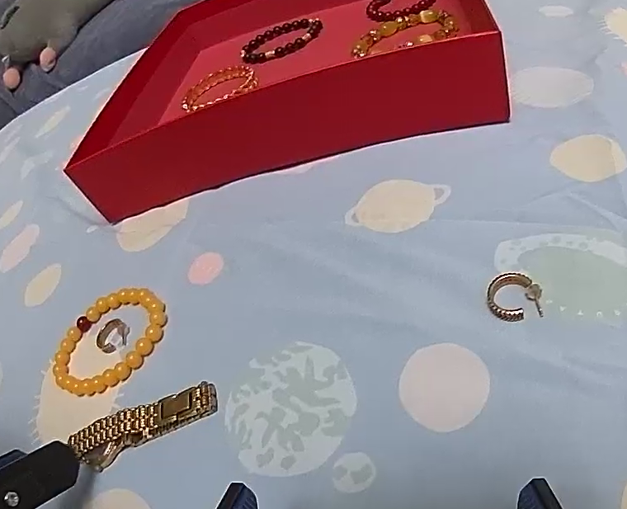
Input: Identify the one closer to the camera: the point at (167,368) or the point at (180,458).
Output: the point at (180,458)
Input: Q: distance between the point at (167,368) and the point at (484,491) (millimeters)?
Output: 137 millimeters
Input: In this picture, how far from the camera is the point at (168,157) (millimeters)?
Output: 264 millimeters
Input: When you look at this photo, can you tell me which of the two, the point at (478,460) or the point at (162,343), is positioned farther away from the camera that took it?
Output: the point at (162,343)
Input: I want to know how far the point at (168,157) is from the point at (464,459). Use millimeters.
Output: 209 millimeters
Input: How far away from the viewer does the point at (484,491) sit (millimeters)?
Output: 129 millimeters
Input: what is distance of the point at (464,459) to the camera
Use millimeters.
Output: 137 millimeters
